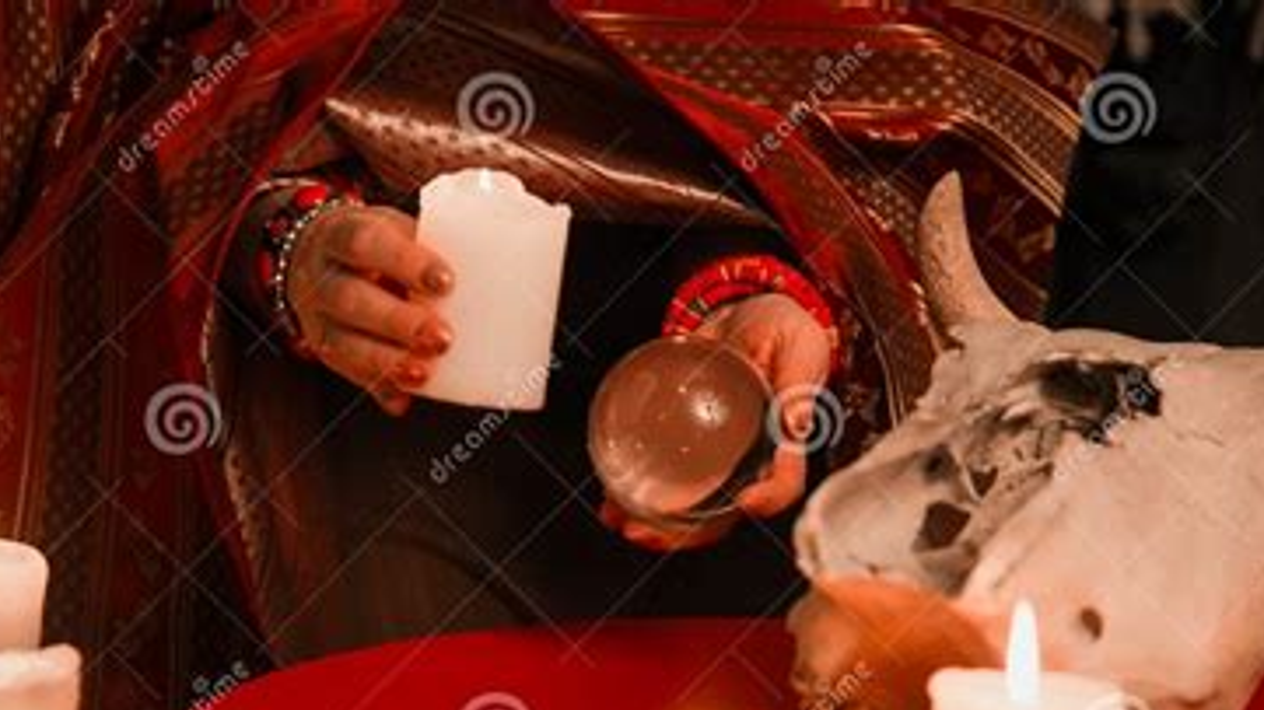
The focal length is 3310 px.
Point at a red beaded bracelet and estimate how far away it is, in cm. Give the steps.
Location: (285, 246)
Opposite edges: (278, 323), (309, 183)
Span in the image = √((309 − 278)² + (323 − 183)²) = 143 px
Real span ≈ 7.0 cm
Depth = focal length × real span ÷ span in the image = 3310 × 7.0 ÷ 143 = 162.0 cm
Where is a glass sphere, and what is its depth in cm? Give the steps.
Location: (681, 431)
Opposite edges: (624, 508), (733, 351)
Span in the image = √((733 − 624)² + (508 − 351)²) = 191 px
Real span ≈ 8.3 cm
Depth = focal length × real span ÷ span in the image = 3310 × 8.3 ÷ 191 = 143.8 cm
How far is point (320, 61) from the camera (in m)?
1.66
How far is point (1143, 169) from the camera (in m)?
2.14
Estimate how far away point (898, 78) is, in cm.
178.7
